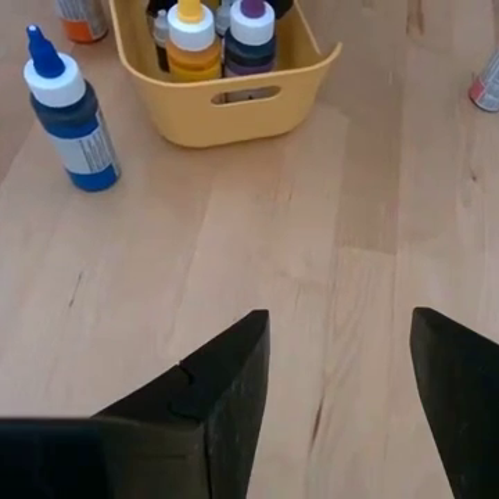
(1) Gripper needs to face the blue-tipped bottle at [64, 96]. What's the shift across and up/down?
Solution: Left: 140 mm / up: 54 mm
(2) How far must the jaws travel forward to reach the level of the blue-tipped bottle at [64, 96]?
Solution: 159 mm
